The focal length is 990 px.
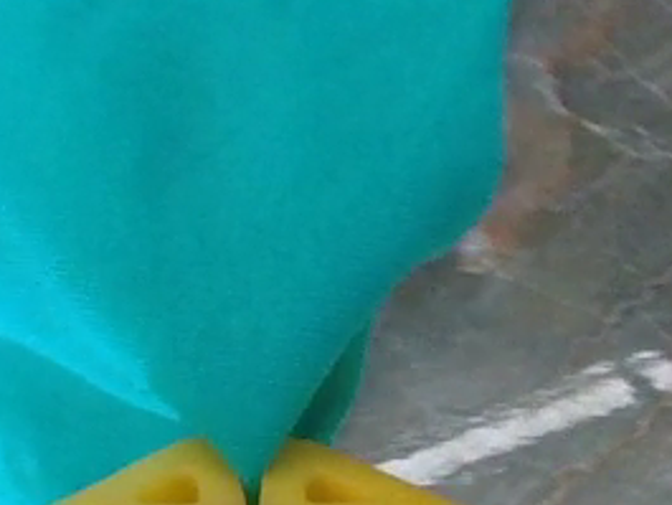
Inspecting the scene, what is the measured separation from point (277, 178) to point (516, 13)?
43 mm

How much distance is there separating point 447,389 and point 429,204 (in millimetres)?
29

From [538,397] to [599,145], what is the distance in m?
0.039

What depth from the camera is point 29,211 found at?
0.163 metres

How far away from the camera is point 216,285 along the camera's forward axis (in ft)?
0.510

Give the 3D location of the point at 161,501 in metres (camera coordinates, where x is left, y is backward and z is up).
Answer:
(0.014, -0.082, -0.020)

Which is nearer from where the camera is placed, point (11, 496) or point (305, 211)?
point (305, 211)

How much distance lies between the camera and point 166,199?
15.7 cm

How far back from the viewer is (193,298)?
15.7 centimetres

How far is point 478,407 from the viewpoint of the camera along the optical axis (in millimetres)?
156

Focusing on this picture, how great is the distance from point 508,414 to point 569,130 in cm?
4.4

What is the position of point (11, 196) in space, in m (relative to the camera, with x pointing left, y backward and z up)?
(0.054, -0.163, 0.009)

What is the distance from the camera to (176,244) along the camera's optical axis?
0.157 metres

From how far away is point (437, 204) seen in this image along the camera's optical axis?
5.78 inches

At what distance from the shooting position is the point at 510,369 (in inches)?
6.01

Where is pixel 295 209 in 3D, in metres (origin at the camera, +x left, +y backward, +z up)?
(0.006, -0.150, 0.007)

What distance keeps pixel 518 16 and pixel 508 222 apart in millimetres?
30

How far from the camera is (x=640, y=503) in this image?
0.153 m

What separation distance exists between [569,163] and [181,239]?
6.0 cm

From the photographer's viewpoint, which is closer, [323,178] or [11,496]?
[323,178]
